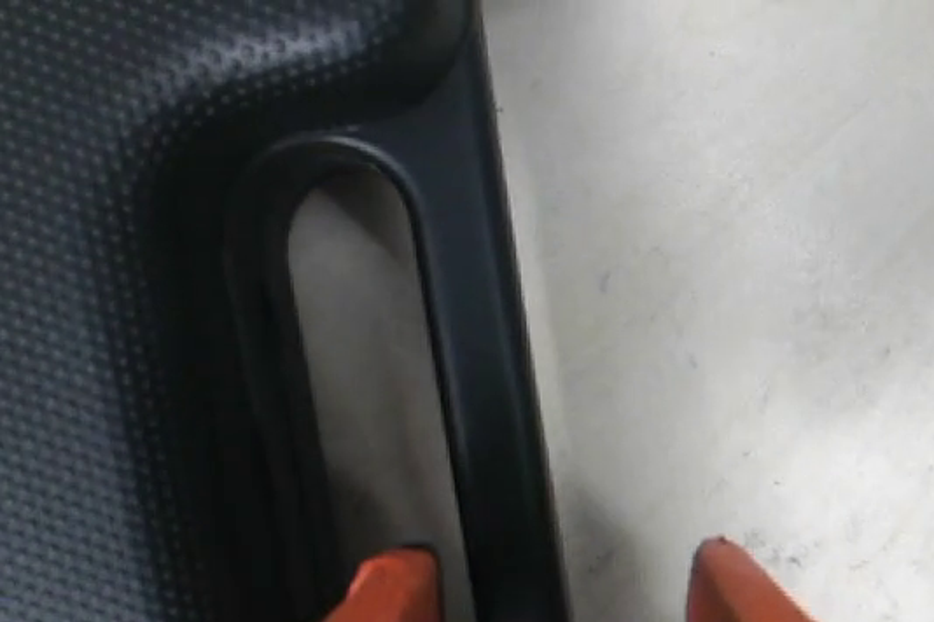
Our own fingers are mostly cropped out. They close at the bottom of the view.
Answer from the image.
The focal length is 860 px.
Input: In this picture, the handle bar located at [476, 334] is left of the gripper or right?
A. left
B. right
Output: A.
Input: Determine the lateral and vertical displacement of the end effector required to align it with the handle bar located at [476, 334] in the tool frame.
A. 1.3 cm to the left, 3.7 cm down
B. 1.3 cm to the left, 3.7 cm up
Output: B.
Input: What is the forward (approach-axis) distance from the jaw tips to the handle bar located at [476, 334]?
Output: 1.0 cm.
